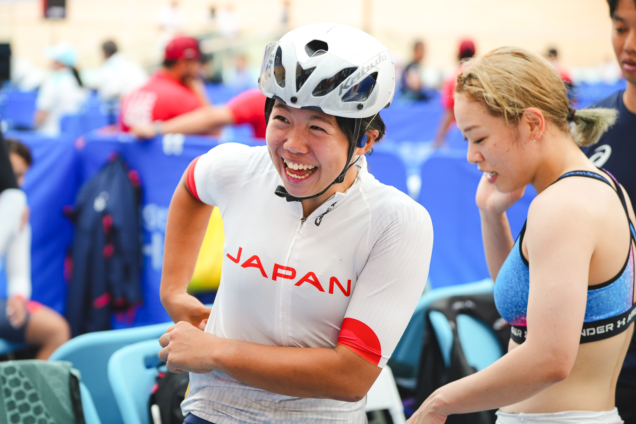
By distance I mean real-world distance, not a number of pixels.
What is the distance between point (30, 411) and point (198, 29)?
72.8 ft

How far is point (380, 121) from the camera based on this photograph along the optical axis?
164cm

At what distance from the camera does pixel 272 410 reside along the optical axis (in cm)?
154

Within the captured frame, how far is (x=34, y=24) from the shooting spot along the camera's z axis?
1037 inches

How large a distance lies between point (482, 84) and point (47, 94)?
8.60m

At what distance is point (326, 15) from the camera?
85.3ft

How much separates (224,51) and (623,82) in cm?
992

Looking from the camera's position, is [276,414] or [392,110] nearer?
[276,414]

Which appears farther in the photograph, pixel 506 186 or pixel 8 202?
pixel 8 202

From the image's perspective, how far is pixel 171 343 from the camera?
150 centimetres

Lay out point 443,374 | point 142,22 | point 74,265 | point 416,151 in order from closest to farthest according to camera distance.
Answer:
point 443,374, point 74,265, point 416,151, point 142,22

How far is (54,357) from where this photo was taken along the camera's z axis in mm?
2860

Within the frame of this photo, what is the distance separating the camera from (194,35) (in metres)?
20.3

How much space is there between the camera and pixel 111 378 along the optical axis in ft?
8.40

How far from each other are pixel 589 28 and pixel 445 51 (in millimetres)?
4507

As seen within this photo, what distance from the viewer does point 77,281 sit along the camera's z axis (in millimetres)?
4625

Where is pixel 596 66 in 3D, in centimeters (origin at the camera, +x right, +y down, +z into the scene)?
(855, -447, 2226)

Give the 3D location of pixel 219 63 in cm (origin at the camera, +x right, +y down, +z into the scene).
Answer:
(-265, -400, 1891)

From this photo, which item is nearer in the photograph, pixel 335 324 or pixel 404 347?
pixel 335 324

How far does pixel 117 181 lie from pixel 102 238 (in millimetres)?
390

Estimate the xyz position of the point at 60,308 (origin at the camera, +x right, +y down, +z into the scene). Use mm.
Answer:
(-1840, 693, 4946)

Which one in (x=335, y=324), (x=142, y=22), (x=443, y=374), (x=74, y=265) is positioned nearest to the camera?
(x=335, y=324)

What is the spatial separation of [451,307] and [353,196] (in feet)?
6.07
